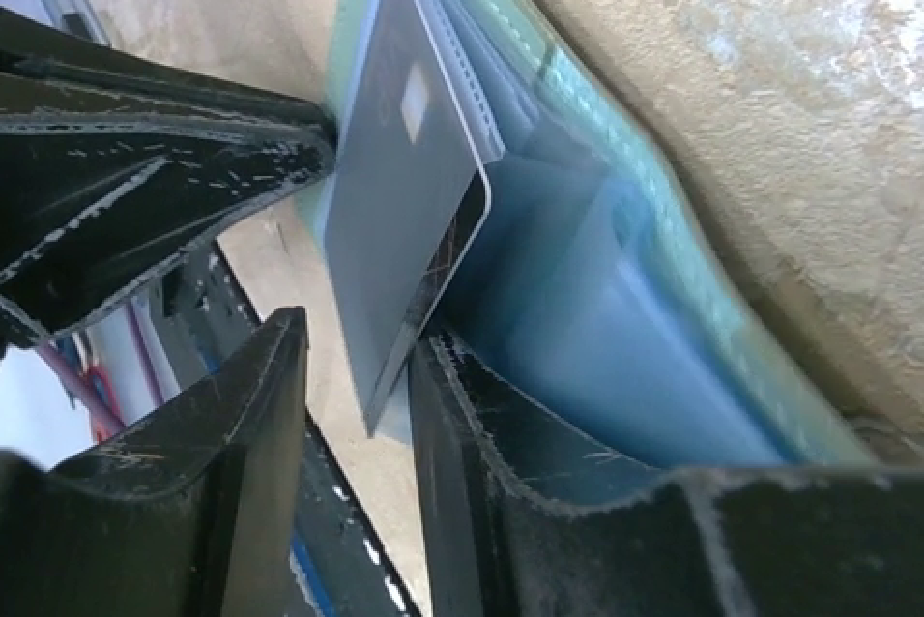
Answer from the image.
**Is the grey credit card at [410, 190] further left than the gripper is?**
No.

**Suppose you drive the end effector forward by 1.8 centimeters. Would you still come up short of the grey credit card at [410, 190]?**
No.

